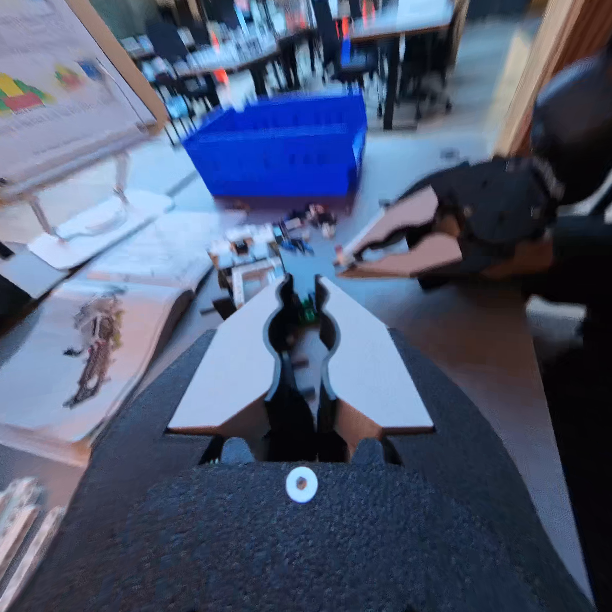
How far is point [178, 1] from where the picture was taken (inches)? 186.3 in
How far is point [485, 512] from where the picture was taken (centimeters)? 4.9 cm
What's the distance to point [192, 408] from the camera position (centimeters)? 6.8 cm
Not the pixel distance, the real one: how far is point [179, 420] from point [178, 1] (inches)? 302.3 in
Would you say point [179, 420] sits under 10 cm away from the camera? Yep
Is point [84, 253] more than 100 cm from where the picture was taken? Nope
